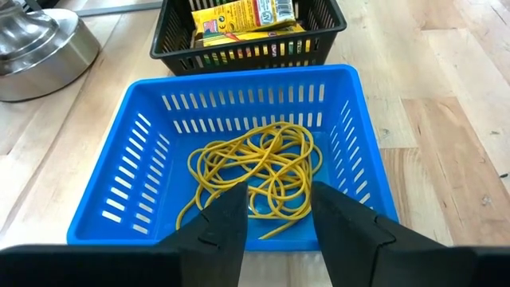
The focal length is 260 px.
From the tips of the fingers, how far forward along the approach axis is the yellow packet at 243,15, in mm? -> Roughly 159 mm.
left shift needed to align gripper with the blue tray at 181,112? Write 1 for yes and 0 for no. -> 1
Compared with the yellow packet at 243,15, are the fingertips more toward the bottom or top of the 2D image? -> Bottom.
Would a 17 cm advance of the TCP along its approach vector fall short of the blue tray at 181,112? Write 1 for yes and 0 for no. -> 0
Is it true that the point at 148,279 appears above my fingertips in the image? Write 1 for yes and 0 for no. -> 0.
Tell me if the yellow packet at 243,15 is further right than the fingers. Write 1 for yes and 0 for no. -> 0
